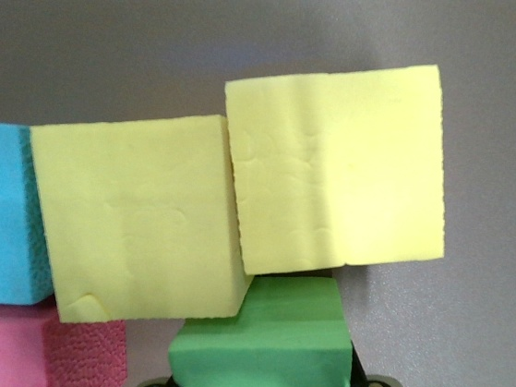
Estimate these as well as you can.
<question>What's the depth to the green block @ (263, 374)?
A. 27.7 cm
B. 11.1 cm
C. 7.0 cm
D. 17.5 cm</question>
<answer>B.</answer>
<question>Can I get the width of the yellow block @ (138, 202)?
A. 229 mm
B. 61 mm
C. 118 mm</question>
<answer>B.</answer>
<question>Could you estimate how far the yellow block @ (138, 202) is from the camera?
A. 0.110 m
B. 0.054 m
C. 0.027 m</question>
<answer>A.</answer>
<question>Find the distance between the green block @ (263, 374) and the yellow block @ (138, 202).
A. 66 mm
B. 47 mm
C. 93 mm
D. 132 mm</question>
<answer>A.</answer>
